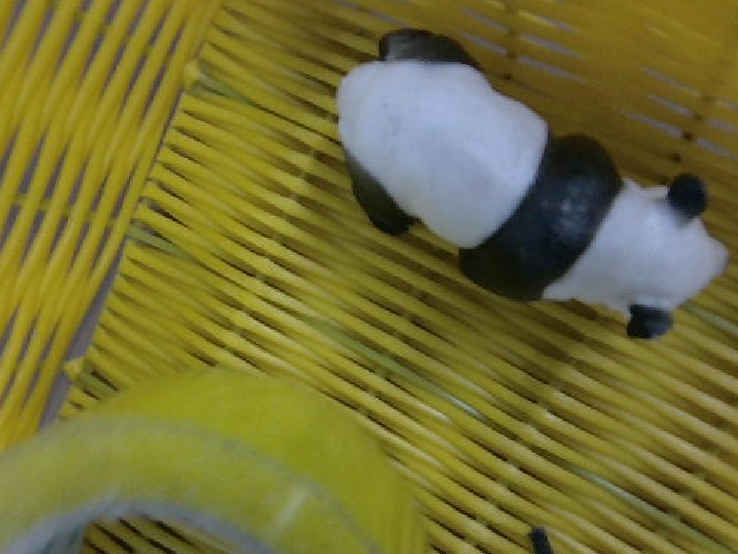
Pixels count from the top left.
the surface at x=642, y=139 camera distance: 15.9 cm
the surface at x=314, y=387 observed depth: 17.4 cm
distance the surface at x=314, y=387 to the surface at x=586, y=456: 6.7 cm
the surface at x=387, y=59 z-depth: 13.9 cm
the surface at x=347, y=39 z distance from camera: 17.0 cm
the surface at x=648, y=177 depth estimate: 16.0 cm
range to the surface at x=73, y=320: 17.9 cm
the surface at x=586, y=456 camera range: 16.4 cm
